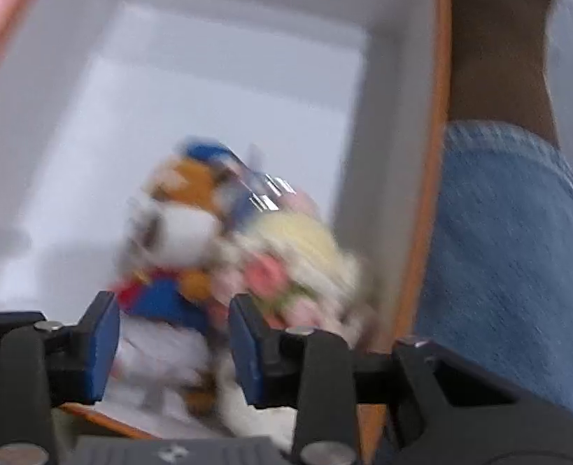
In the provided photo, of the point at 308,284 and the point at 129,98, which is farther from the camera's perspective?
the point at 129,98

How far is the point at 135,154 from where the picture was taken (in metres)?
0.32

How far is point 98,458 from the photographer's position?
5.6 cm

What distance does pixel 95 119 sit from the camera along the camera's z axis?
327 mm

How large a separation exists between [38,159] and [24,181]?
1.7cm

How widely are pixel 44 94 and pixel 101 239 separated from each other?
95 millimetres

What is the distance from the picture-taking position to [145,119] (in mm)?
329

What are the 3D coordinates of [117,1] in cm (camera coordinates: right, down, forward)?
(-11.8, -16.8, 34.0)

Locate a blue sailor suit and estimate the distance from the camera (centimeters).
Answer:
(168, 303), 23.6 centimeters

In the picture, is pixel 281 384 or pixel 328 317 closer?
pixel 281 384

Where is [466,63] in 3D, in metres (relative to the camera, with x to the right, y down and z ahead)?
(0.136, -0.119, 0.357)

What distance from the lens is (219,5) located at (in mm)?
350

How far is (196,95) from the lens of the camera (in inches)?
13.27

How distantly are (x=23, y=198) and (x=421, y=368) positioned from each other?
0.28 m

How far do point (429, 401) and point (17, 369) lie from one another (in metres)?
0.07

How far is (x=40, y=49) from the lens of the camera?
10.30 inches

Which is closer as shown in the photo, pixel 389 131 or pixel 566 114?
pixel 389 131

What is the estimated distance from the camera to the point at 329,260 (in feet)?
0.78
